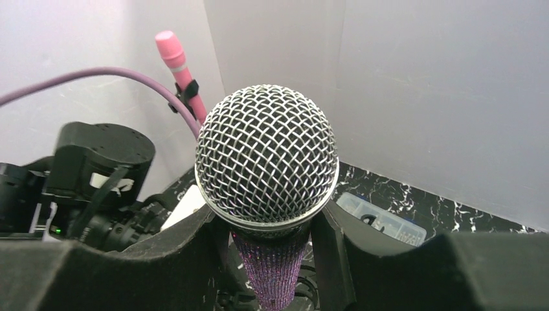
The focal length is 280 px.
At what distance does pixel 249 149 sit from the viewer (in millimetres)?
82

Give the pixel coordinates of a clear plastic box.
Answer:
(382, 219)

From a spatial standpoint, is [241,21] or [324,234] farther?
[241,21]

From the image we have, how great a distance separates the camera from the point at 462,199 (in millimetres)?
693

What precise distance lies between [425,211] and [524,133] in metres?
0.261

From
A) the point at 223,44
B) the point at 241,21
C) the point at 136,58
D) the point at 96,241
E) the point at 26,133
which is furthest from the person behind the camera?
the point at 223,44

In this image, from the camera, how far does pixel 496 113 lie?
0.541 metres

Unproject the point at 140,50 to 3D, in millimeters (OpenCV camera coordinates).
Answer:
(-331, -267, 687)

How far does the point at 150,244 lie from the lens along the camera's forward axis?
0.252ft

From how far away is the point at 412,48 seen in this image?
561mm

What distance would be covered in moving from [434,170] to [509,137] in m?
0.173

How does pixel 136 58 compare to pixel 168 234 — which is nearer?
pixel 168 234

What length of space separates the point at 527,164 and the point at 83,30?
0.950m

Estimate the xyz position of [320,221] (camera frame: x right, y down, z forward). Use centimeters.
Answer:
(1.8, 2.5, 11.3)

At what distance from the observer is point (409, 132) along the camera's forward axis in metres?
0.671

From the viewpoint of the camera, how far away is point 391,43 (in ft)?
1.898

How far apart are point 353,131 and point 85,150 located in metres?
0.665

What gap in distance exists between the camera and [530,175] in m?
0.572
